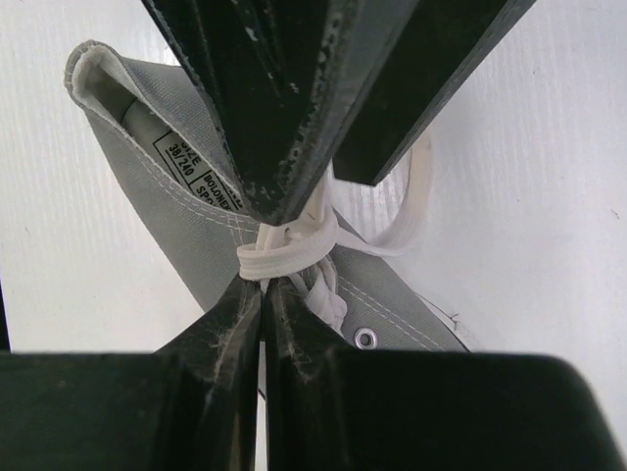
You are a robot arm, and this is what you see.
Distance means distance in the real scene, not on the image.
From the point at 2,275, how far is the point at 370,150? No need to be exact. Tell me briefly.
Straight line: 21 centimetres.
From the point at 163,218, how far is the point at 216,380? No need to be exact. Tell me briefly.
Straight line: 10 centimetres.
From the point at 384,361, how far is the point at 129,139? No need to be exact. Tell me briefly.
Straight line: 14 centimetres.
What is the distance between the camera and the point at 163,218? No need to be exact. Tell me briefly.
The camera is 15 centimetres from the point at 163,218.
